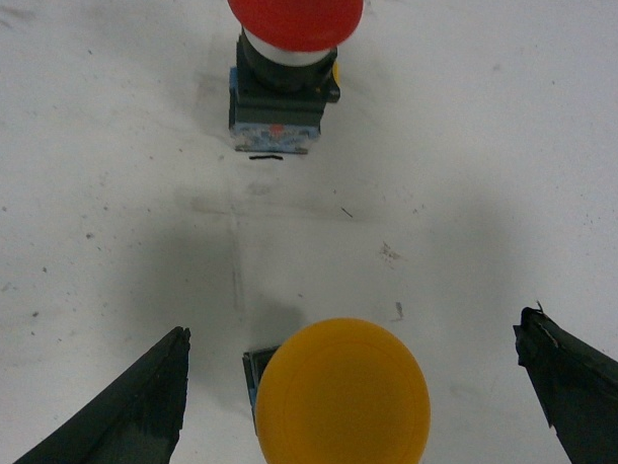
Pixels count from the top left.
How far does the camera sit from the yellow button?
Answer:
About 3.4 in
Locate the white table with one point.
Answer:
487,142
